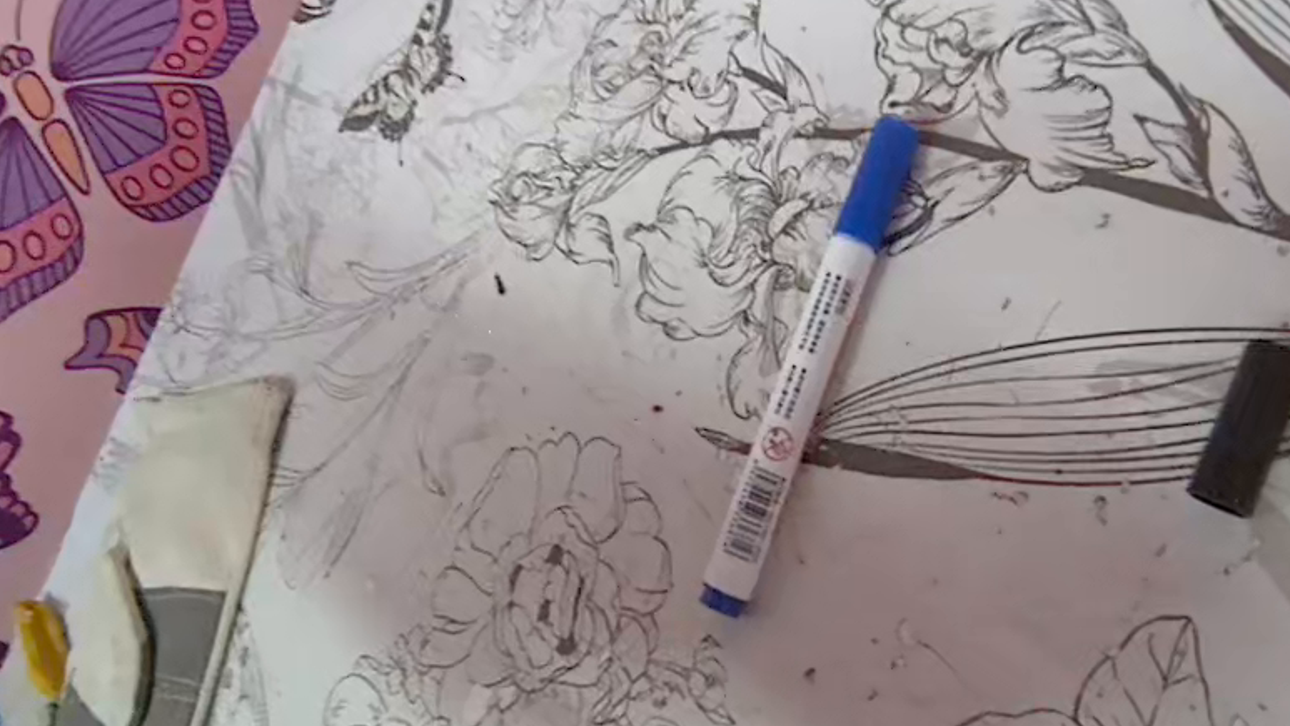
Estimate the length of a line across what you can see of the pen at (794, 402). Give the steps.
True span ≈ 13.7 cm
Opposite edges: (717, 609), (901, 119)
Apparent span = √((901 − 717)² + (609 − 119)²) = 523 px
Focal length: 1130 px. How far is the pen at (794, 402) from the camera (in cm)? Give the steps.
Distance from the camera = focal length × true span / apparent span = 1130 × 13.7 / 523 = 29.6 cm
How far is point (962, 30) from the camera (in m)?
0.324
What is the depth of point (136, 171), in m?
0.637
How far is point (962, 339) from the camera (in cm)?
29.6
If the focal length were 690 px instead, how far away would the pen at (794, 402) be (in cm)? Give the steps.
Distance from the camera = focal length × true span / apparent span = 690 × 13.7 / 523 = 18.1 cm
